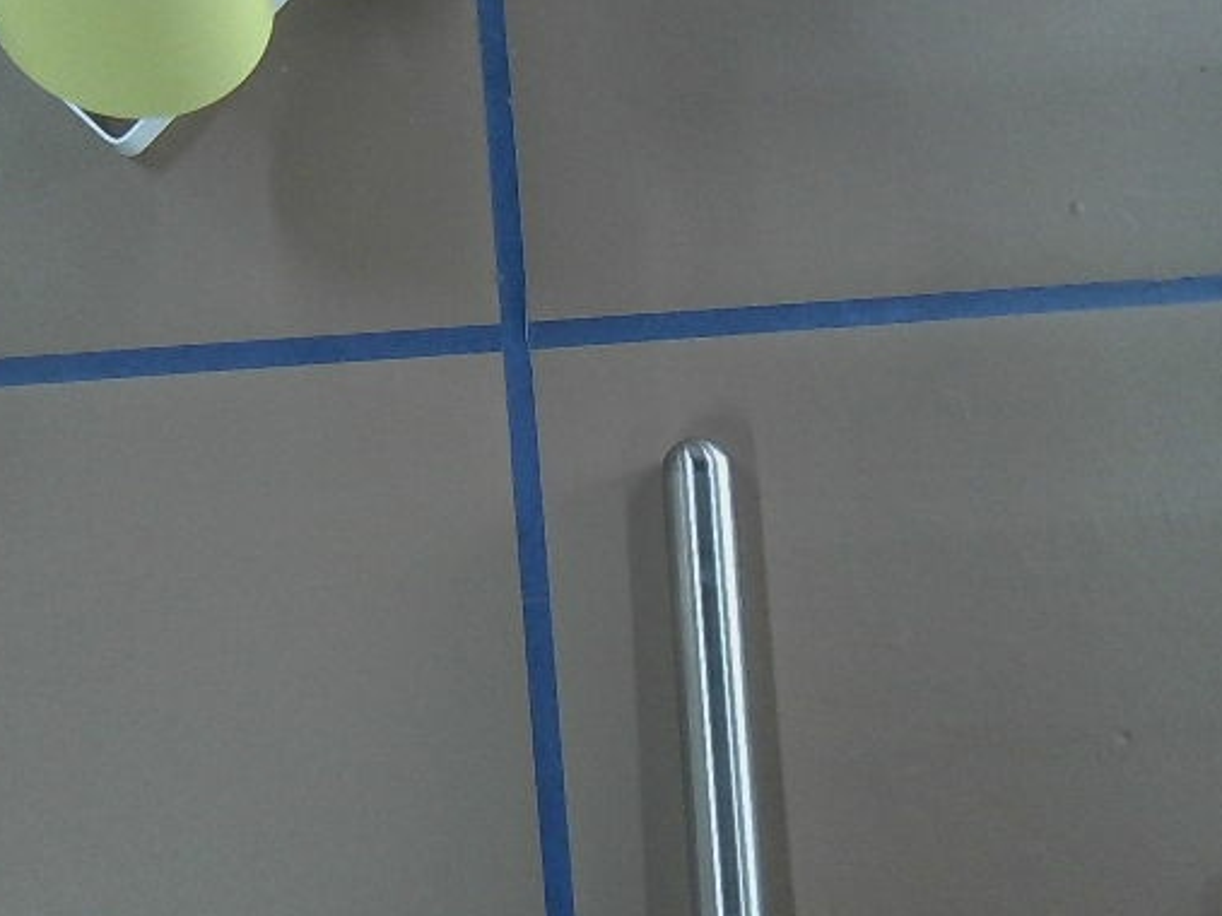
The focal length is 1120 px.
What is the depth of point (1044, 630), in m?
0.399
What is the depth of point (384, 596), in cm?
38.8
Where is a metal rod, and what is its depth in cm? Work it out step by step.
Pixel: (697, 476)
Edges: (684, 703), (744, 699)
Size in the image = sqrt((744 - 684)^2 + (703 - 699)^2) = 60 px
Real size ≈ 2.0 cm
Depth = focal length * real size / size in the image = 1120 * 2.0 / 60 = 37.3 cm
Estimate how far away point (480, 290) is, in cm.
39.3
